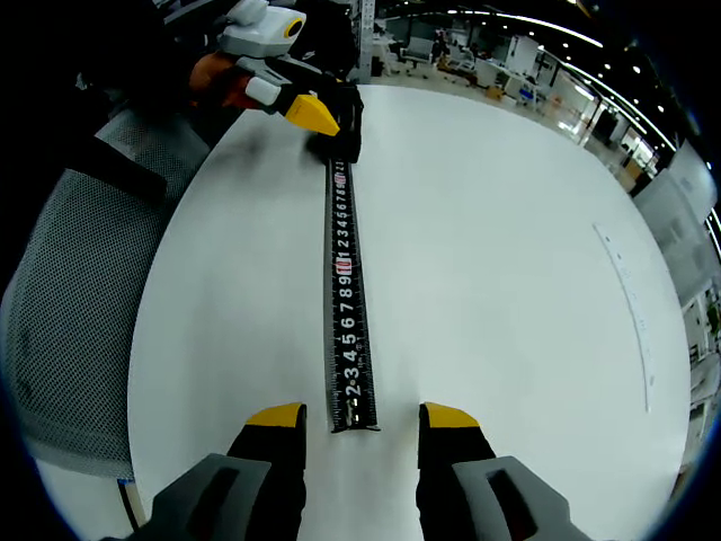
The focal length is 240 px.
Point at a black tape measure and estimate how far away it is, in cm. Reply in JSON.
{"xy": [349, 371], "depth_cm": 13.2}
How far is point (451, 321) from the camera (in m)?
0.16
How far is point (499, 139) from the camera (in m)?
0.30
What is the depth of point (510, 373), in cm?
14.1
